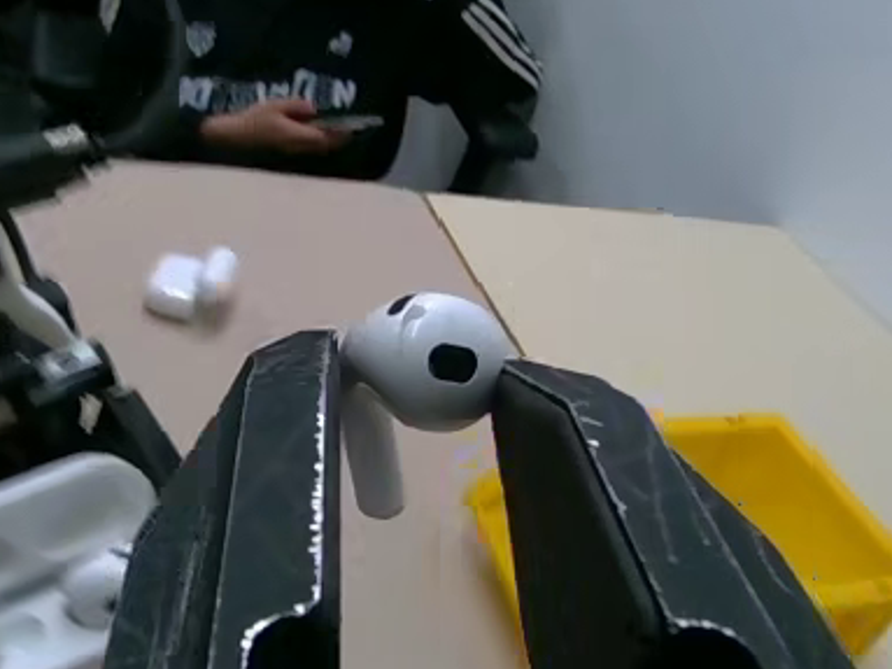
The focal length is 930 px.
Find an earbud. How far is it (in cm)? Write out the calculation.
Position in the image: (94, 581)
Opposite edges: (94, 555), (94, 628)
Apparent size = 628 - 555 = 73 px
True size ~ 1.3 cm
Depth = focal length * true size / apparent size = 930 * 1.3 / 73 = 16.6 cm
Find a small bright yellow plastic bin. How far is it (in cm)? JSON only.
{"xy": [848, 562], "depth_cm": 41.6}
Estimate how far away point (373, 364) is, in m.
0.10
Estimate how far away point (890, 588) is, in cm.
37.3
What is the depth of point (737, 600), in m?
0.06
